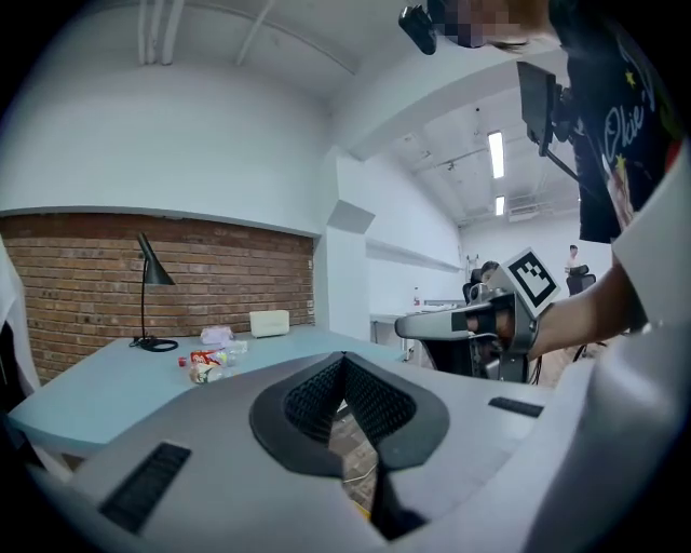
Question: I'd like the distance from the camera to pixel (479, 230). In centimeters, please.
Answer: about 425.9 centimeters

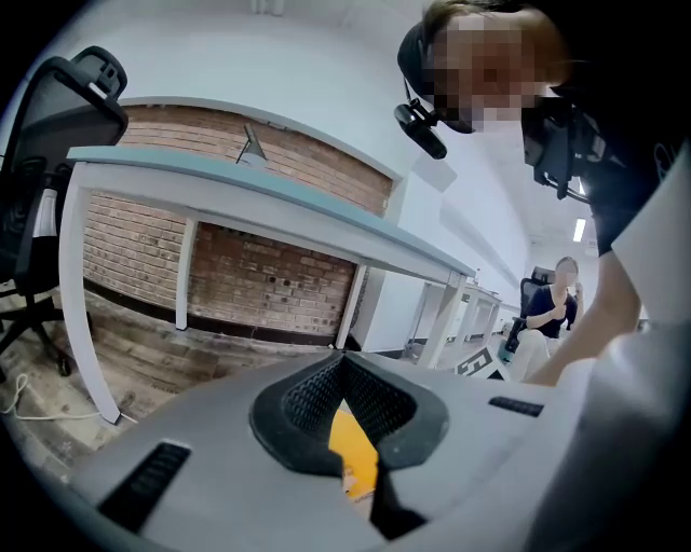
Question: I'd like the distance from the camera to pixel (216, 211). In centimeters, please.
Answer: about 20.9 centimeters

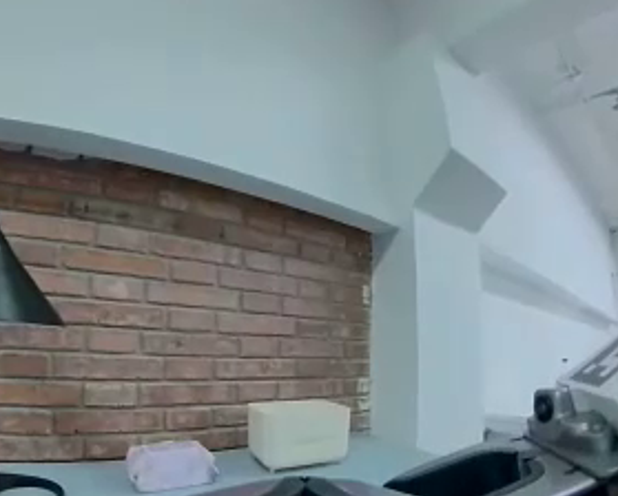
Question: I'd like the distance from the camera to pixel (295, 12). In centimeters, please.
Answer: about 102.4 centimeters

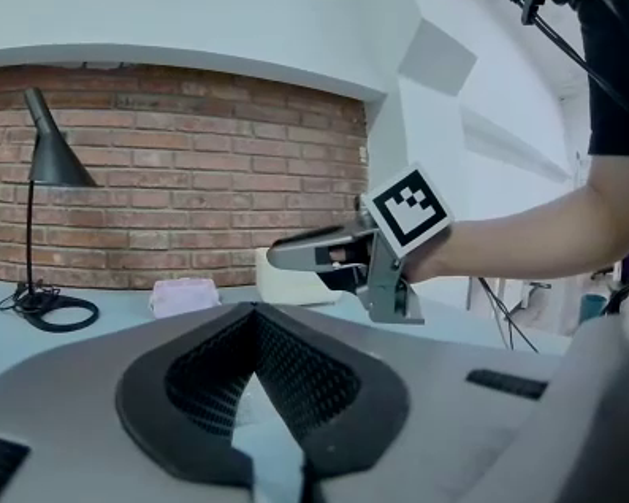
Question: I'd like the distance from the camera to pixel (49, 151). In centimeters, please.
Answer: about 24.5 centimeters

